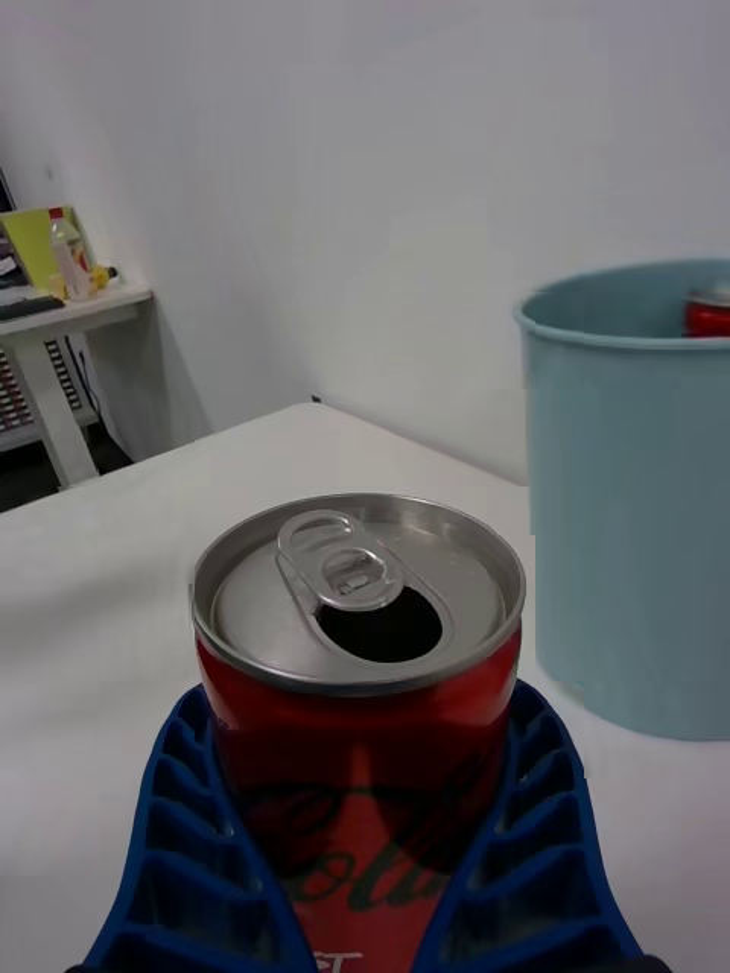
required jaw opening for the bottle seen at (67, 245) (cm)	6.9
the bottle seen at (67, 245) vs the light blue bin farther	bottle
